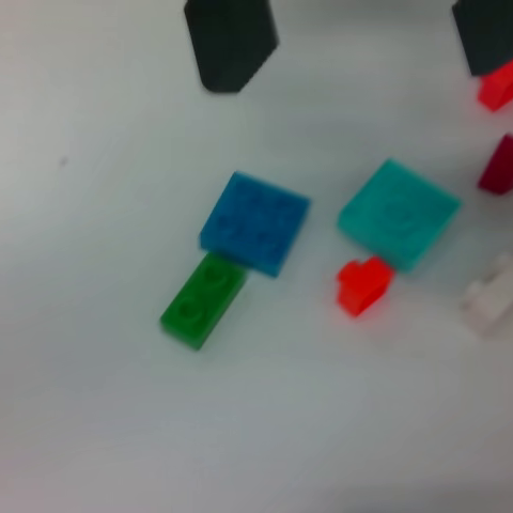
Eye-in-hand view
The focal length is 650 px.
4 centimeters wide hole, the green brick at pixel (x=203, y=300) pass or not yes
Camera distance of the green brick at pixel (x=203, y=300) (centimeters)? Depth: 22.7 centimeters.
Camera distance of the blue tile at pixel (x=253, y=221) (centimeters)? The camera is 24.0 centimeters from the blue tile at pixel (x=253, y=221).
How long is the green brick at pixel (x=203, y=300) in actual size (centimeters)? Roughly 3.4 centimeters at its longest.
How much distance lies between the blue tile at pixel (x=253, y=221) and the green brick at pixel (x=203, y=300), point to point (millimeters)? ~36 millimeters
